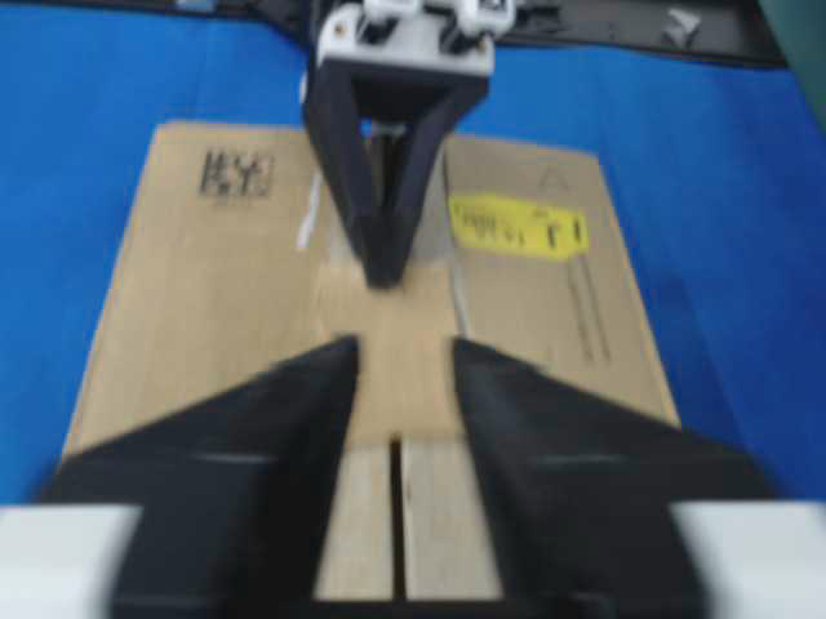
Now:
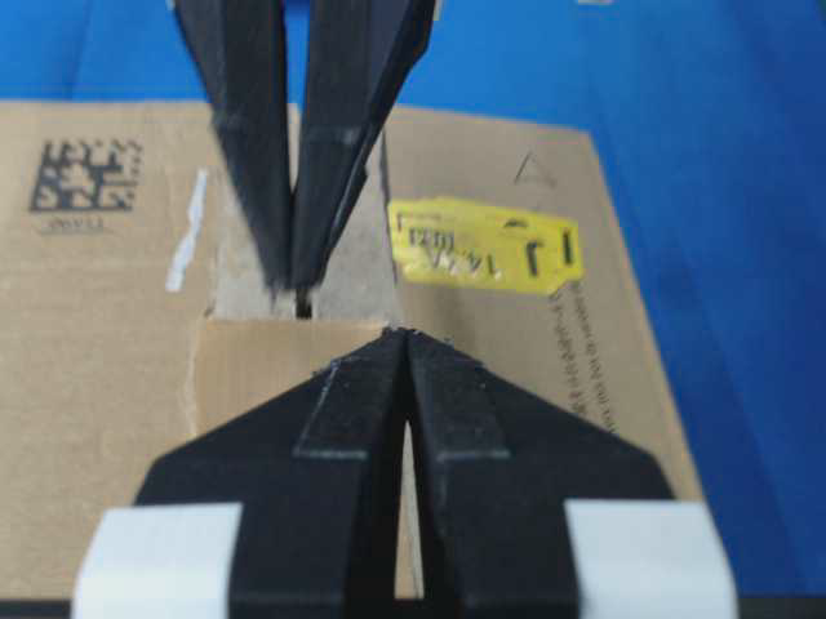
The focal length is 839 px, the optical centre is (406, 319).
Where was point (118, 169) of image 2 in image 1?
[259, 171]
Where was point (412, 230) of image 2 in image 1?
[465, 214]
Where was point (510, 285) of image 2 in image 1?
[535, 254]
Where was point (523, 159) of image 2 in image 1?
[546, 172]
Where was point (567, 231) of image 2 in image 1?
[577, 220]
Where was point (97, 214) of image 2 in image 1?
[246, 199]
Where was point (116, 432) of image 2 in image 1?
[269, 331]
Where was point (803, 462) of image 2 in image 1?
[775, 422]
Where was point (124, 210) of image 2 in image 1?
[265, 197]
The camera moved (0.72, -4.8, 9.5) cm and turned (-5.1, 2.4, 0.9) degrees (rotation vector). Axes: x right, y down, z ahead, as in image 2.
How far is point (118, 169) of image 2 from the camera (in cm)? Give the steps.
Same point in image 1: (259, 171)
Lens distortion: small
Without the rotation = (259, 171) rotated by (5.1, -2.4, -0.9) degrees = (216, 94)
Shift in x = 216 − 118 = 98 px
Pixels from centre = 216 − 406 = -190 px
Depth = (focal length × move right − pixels from centre × move ahead) / shift = (839 × 0.72 − (-190) × 9.5) / 98 = (604.08 − (-1805)) / 98 = 2409.08 / 98 = 24.6 cm
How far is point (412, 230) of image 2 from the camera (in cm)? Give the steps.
Same point in image 1: (465, 214)
Lens distortion: small
Without the rotation = (465, 214) rotated by (5.1, -2.4, -0.9) degrees = (428, 137)
Shift in y = 137 − 230 = -93 px
Pixels from centre = 137 − 319 = -182 px
Depth = (focal length × move down − pixels from centre × move ahead) / shift = (839 × (-4.8) − (-182) × 9.5) / (-93) = (-4027.2 − (-1729)) / (-93) = -2298.2 / (-93) = 24.7 cm
